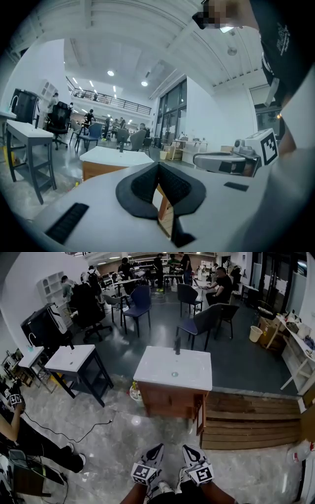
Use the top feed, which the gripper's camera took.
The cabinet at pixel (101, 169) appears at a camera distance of 0.4 metres.
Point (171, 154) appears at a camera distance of 2.6 metres.
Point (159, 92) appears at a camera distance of 6.0 metres.
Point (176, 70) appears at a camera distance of 4.0 metres.
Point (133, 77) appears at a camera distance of 5.3 metres.
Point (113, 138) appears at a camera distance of 4.4 metres.
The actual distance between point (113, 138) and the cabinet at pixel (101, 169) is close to 4.7 metres.
